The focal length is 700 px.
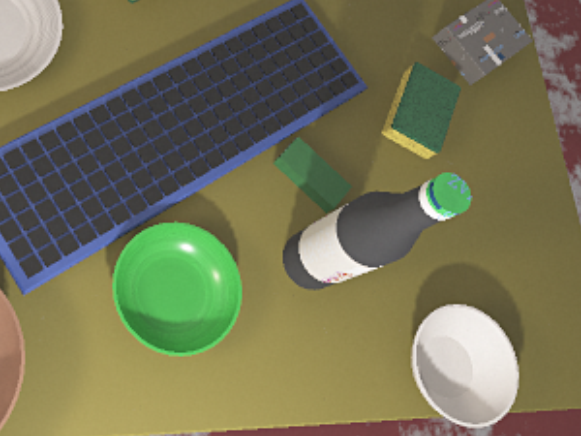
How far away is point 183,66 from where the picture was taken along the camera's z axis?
0.706m

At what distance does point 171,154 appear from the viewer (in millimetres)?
672

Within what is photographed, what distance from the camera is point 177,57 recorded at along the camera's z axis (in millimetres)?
722

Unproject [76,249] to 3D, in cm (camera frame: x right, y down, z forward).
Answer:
(-19.3, 2.9, 60.9)

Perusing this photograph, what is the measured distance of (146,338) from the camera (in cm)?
61.3

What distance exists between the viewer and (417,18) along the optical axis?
0.866 metres

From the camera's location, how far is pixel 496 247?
817 millimetres

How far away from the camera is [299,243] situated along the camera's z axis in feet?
2.221

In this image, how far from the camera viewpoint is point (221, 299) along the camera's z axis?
25.94 inches

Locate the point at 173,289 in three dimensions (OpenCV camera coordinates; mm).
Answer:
(-110, 67, 651)

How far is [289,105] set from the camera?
74.4 cm
